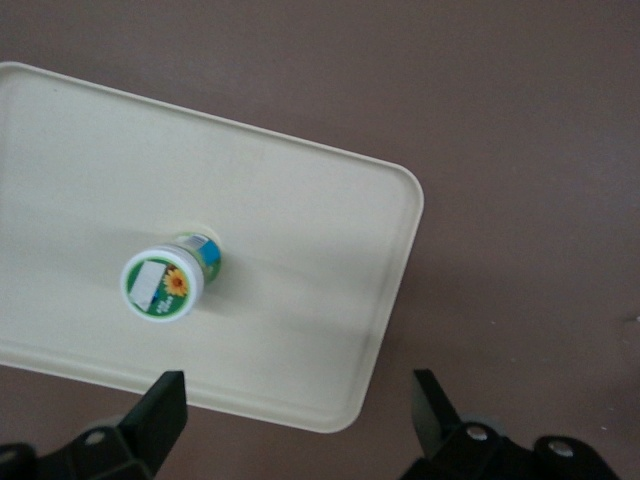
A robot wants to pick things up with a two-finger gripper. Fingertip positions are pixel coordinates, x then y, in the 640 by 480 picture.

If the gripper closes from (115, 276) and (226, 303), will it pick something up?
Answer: Yes

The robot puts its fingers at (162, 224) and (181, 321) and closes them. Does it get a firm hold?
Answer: Yes

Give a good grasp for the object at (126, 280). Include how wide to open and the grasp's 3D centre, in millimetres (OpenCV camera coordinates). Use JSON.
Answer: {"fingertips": [[140, 236], [206, 311]], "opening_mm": 76, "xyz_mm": [-116, 26, 296]}

